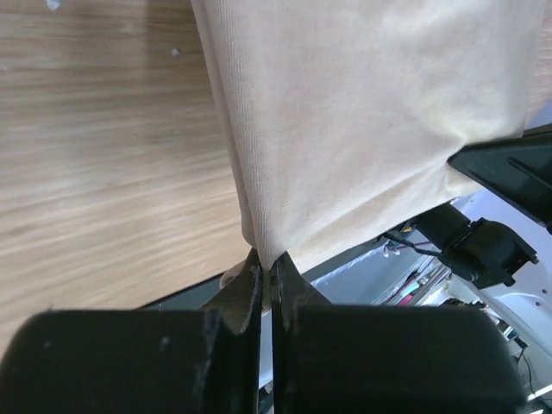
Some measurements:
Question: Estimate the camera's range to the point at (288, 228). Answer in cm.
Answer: 14.8

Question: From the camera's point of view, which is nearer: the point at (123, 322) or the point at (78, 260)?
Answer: point at (123, 322)

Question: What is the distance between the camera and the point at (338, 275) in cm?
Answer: 51.5

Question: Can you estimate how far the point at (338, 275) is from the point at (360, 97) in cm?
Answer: 37.3

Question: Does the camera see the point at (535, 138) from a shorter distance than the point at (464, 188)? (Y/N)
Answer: Y

